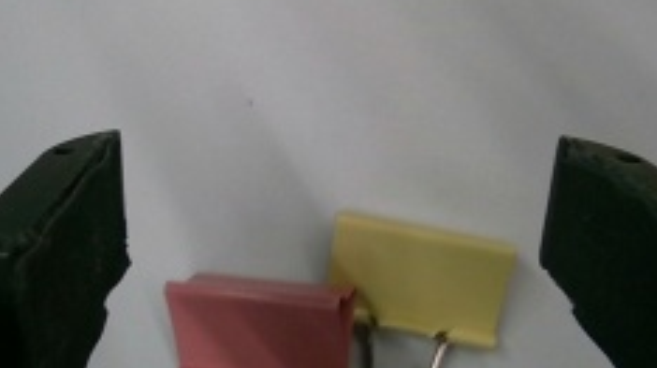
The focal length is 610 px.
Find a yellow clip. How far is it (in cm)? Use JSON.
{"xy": [430, 273], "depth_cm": 14.4}
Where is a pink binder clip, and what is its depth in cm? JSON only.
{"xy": [265, 330], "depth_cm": 13.7}
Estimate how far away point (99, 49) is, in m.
0.196
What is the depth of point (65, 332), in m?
0.077
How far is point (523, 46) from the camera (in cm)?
17.9
